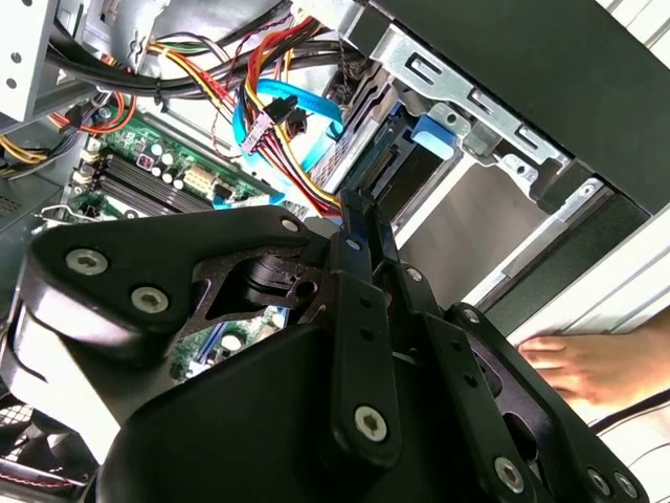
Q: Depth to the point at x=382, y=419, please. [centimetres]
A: About 6.7 cm from the camera.
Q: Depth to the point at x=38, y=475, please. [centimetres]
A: About 29.4 cm from the camera.
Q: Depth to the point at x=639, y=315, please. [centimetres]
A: About 40.2 cm from the camera.
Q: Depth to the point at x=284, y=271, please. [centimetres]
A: About 11.0 cm from the camera.
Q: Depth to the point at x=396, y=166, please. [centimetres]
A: About 16.9 cm from the camera.
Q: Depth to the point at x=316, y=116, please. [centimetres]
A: About 28.3 cm from the camera.
